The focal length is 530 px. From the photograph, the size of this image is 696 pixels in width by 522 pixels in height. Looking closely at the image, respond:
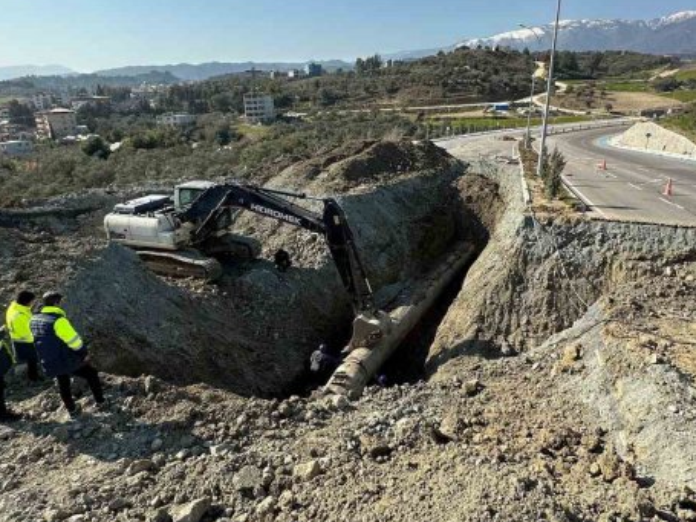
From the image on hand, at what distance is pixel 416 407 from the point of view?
7992 mm

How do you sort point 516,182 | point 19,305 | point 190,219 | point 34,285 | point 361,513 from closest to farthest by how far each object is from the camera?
point 361,513
point 19,305
point 34,285
point 190,219
point 516,182

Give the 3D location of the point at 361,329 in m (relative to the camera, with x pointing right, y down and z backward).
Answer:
(0.34, 1.63, -12.48)

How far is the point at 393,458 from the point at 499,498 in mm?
1560

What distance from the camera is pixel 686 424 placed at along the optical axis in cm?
624

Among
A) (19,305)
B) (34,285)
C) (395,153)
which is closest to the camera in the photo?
(19,305)

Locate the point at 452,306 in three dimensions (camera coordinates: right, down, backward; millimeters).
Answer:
(2969, 1300, -14895)

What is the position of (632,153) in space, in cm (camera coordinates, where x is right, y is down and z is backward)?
(1786, -672, -3230)

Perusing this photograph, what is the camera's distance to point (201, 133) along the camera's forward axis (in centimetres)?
5589

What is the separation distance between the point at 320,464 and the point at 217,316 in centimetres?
786

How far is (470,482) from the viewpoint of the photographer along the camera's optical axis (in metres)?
5.16

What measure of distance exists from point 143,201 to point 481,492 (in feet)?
39.3

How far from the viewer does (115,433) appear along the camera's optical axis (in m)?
7.23

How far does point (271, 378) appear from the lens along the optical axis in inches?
507

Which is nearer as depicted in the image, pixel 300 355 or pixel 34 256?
pixel 34 256

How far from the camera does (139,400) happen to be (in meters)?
7.83

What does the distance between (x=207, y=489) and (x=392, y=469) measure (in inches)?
79.7

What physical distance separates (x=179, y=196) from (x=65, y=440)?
7756 mm

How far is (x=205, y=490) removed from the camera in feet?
19.0

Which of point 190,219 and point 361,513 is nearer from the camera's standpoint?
point 361,513

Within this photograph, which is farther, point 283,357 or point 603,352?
point 283,357

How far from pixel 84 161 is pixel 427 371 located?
34.8 metres

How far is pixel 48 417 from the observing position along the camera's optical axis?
7.62 m
